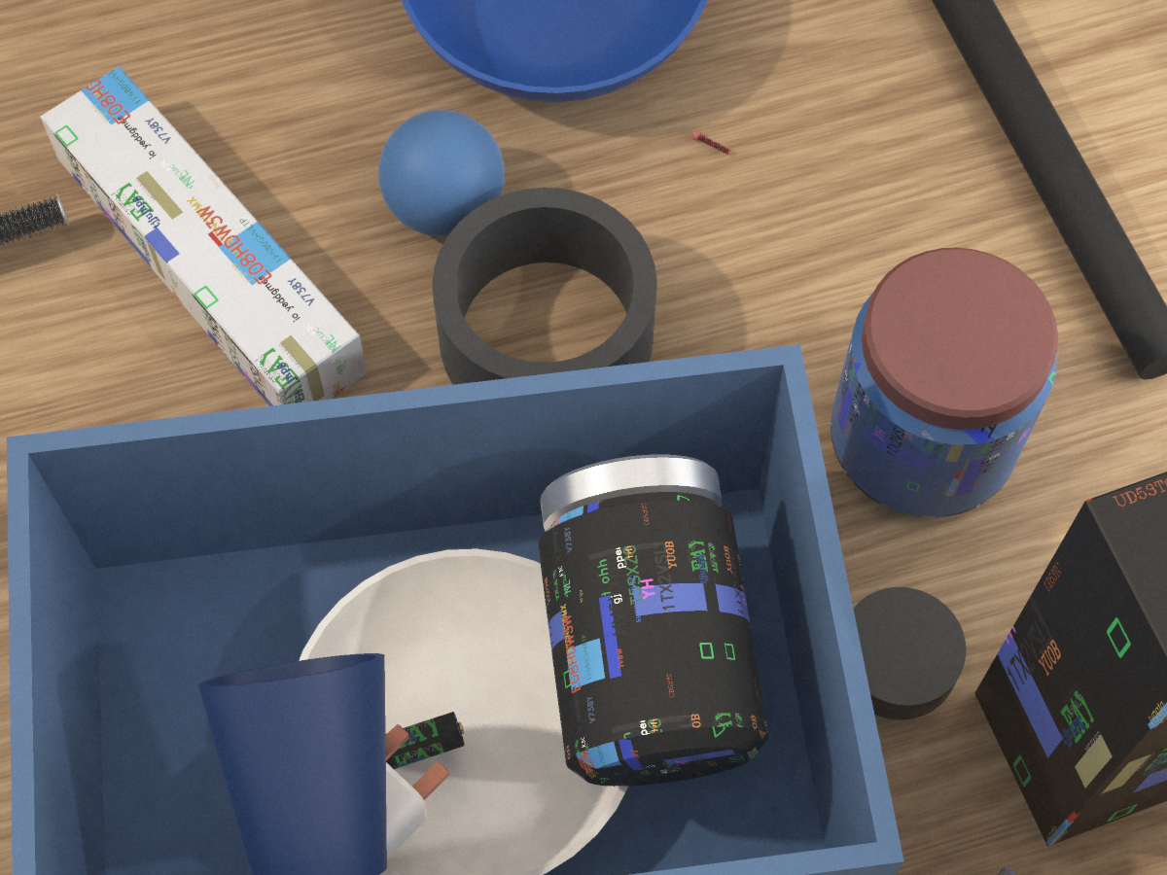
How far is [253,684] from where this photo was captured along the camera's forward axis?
69.3 cm

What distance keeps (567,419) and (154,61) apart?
1.058ft

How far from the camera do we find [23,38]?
97.6 cm

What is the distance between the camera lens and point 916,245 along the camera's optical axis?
0.929m

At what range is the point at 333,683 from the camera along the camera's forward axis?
69.7 cm

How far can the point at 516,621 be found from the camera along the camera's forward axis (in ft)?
2.743

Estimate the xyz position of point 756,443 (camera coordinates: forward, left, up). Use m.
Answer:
(0.831, -0.071, -0.003)

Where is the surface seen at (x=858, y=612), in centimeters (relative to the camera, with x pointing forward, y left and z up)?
(83.1, -11.3, -7.2)

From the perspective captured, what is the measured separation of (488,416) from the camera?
2.541 feet

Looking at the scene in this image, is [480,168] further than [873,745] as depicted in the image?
Yes

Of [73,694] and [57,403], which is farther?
[57,403]

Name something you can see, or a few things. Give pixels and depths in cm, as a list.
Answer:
- jar [649,623]: 73.2 cm
- cup [305,762]: 69.6 cm

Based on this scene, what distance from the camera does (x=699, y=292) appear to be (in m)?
0.918

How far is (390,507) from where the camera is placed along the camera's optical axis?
840 mm

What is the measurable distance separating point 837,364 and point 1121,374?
12.6cm

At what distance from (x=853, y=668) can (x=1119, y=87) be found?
387 millimetres

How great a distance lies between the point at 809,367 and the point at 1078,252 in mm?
132

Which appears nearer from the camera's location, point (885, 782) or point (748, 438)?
point (885, 782)
